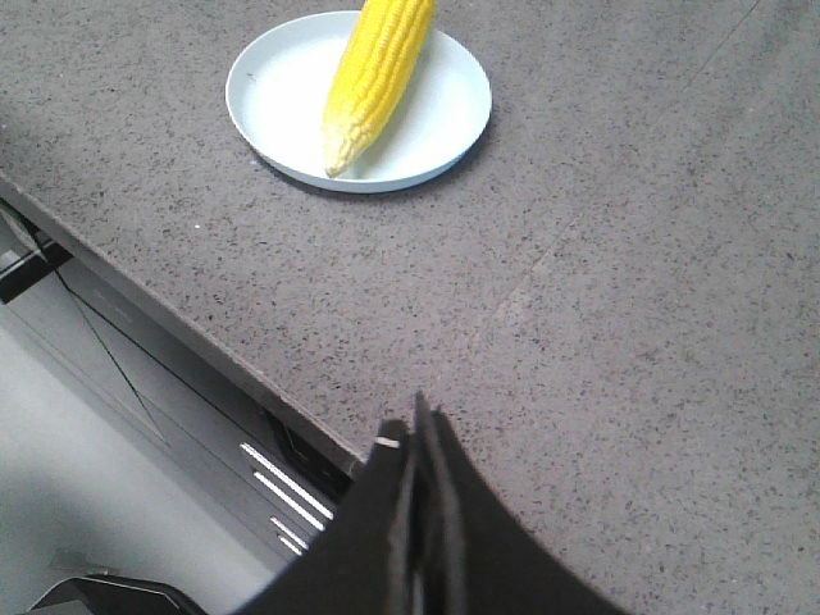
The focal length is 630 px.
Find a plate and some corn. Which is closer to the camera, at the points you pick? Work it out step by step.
Plate: at (277, 86), depth ≈ 46.6 cm
Corn: at (377, 64), depth ≈ 41.2 cm
Depths: 41.2 < 46.6
Closer: corn
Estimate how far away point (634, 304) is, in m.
0.38
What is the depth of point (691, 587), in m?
0.29
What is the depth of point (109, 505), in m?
1.08
